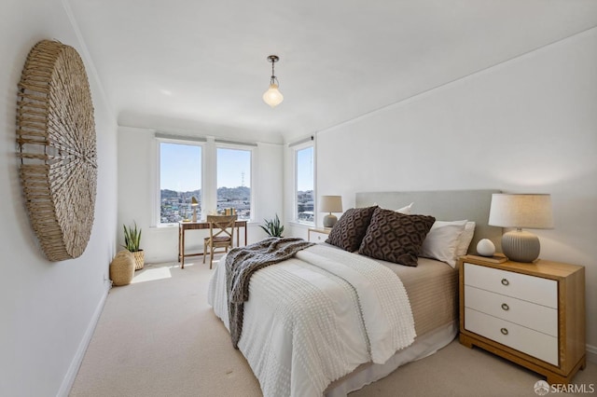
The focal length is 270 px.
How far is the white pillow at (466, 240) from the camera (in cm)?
240.4
